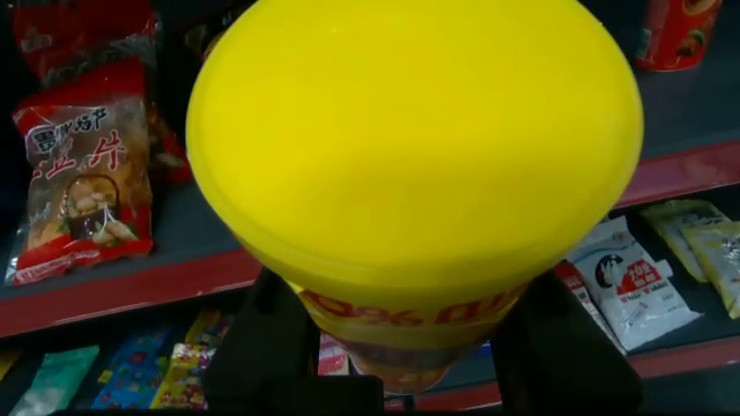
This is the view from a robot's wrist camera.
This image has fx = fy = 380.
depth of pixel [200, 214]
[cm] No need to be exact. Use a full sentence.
Looking through the camera, pixel [200, 214] is about 43 centimetres away.

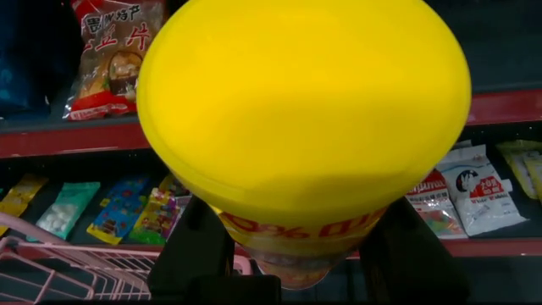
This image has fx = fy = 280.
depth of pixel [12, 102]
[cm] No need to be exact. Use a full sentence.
Looking through the camera, pixel [12, 102] is about 46 centimetres away.

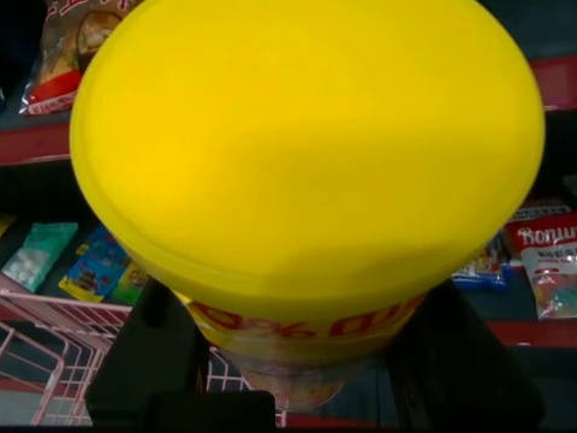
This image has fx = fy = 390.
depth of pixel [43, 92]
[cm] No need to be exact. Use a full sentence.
Looking through the camera, pixel [43, 92] is about 42 centimetres away.

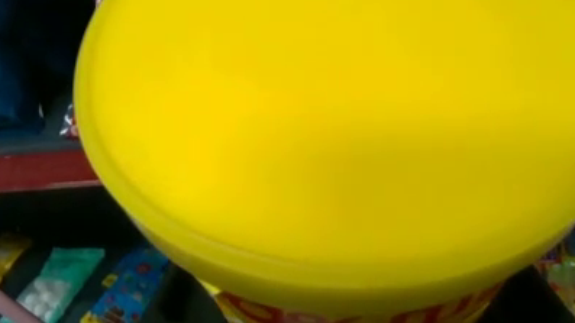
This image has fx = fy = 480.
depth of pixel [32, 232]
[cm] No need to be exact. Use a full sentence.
Looking through the camera, pixel [32, 232] is about 108 centimetres away.

